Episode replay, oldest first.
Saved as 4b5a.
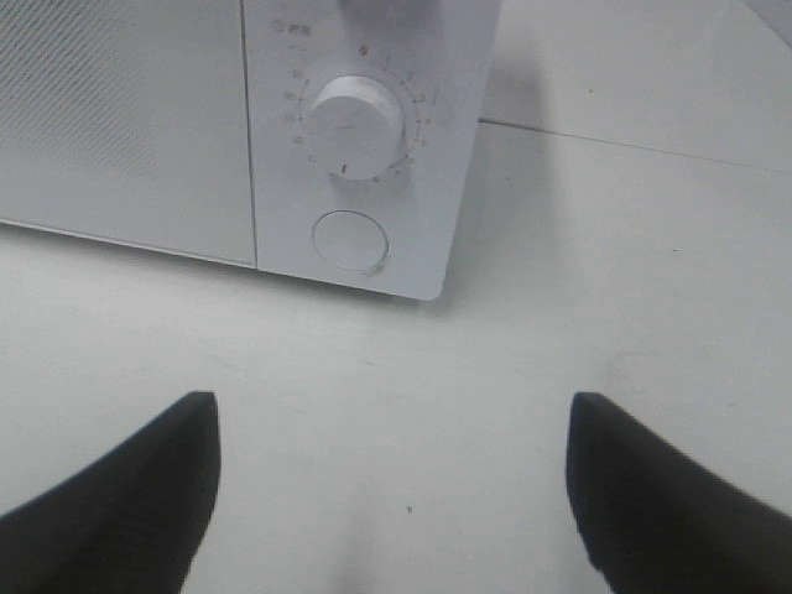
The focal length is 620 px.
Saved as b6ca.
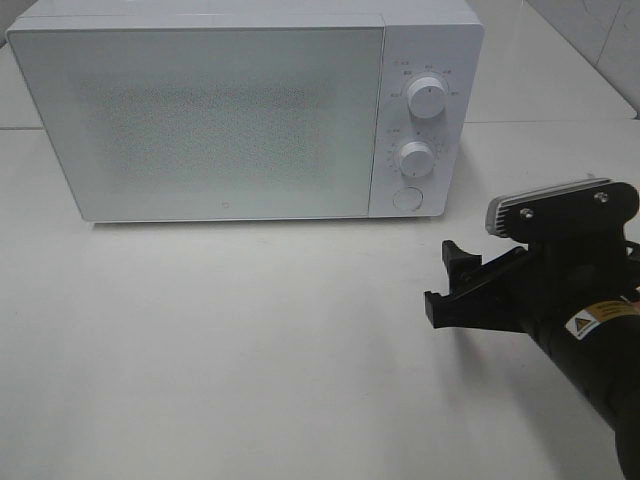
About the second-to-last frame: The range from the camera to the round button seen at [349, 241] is 28.8 centimetres.
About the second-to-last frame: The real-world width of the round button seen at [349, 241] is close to 3.6 centimetres.
